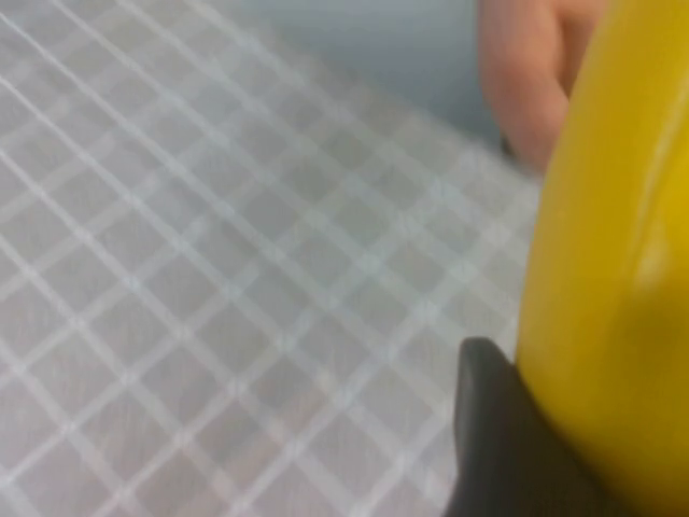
point <43, 404> depth from viewpoint: 0.285 m
straight-line distance point <180, 223> to point <412, 38>: 0.222 m
depth of point <410, 494>: 0.283 m
point <426, 215> distance from lens: 0.366 m
depth of point <412, 38>: 0.454 m
distance from camera to point <180, 223>: 0.344 m
camera depth of point <45, 236>: 0.331 m
